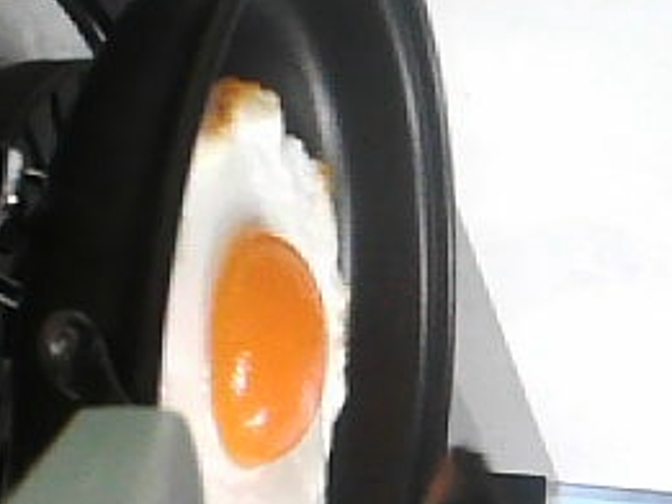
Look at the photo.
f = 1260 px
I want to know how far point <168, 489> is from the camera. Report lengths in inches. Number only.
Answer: 4
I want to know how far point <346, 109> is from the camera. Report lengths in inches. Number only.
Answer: 11
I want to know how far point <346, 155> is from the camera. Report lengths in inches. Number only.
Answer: 11
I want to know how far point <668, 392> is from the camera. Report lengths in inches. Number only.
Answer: 39
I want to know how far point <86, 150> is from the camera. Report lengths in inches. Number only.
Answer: 6
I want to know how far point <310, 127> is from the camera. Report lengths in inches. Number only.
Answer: 10
